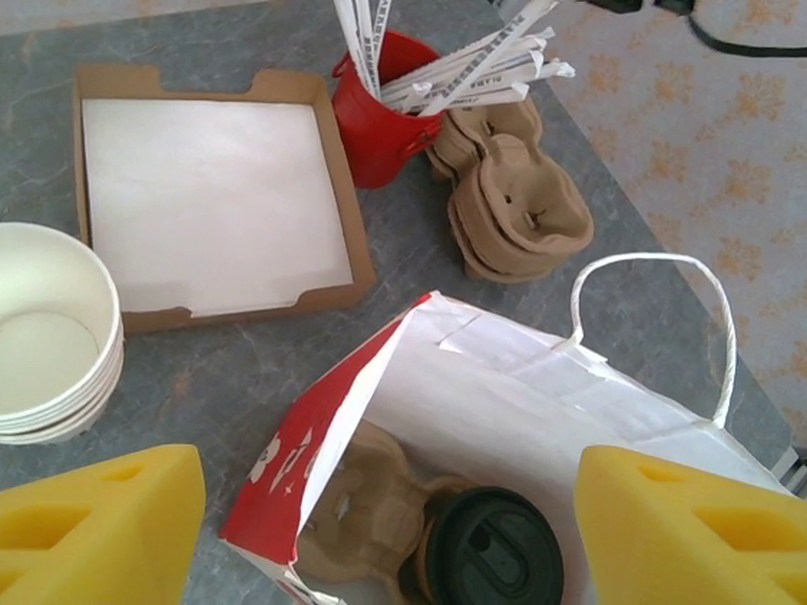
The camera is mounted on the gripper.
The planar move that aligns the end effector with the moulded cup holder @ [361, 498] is 1.9 cm left and 26.2 cm down.
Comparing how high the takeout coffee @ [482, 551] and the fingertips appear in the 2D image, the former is lower.
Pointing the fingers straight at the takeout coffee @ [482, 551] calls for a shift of 5.7 cm right and 23.2 cm down.
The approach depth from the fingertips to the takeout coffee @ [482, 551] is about 16.0 cm.
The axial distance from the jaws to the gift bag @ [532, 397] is 15.9 cm.
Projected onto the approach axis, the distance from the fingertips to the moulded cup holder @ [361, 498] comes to 22.5 cm.
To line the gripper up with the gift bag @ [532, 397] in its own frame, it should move 7.3 cm right and 11.4 cm down.
